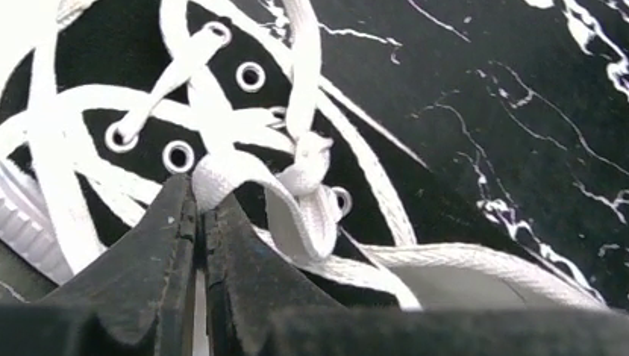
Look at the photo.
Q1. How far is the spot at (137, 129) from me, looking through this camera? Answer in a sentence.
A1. From the lens, the spot at (137, 129) is about 16.5 cm away.

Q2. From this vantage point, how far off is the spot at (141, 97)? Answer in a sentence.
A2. In camera coordinates, the spot at (141, 97) has a depth of 16.9 cm.

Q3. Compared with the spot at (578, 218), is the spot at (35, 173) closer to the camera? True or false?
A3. True

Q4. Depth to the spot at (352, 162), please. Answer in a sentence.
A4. The spot at (352, 162) is at a depth of 18.1 cm.

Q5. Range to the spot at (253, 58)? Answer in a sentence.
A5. The z-distance from the camera to the spot at (253, 58) is 18.2 cm.

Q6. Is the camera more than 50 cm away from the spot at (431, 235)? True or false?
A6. False

